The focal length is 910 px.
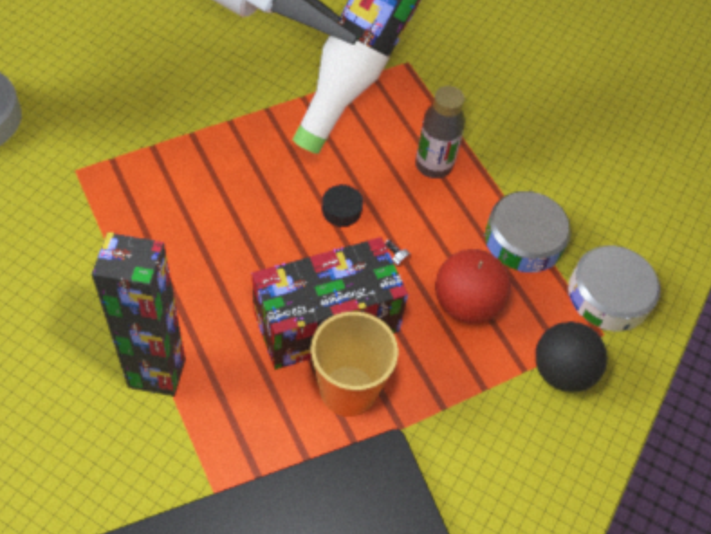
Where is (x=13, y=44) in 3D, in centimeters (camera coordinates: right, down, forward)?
(-39.9, -26.0, 106.4)

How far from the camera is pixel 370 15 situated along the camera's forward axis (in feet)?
2.75

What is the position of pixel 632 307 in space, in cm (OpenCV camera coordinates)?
(27.0, 3.9, 89.1)

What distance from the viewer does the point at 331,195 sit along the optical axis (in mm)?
957

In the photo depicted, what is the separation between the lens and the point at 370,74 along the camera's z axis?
863mm

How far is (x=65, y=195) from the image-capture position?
0.96 m

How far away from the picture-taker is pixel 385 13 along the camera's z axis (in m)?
0.84

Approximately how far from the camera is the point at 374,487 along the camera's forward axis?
80.1 centimetres

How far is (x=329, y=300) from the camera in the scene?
82.5 centimetres

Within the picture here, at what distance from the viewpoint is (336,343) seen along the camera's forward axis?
0.83m

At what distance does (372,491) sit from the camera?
799 millimetres
